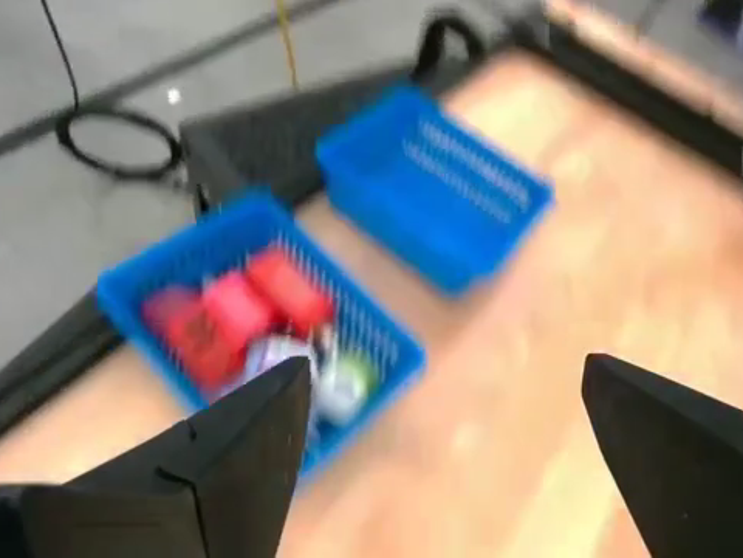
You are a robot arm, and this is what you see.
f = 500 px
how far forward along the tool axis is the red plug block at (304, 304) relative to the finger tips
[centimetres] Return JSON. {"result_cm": 17.0}
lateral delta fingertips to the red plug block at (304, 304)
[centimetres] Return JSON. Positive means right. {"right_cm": -6.5}
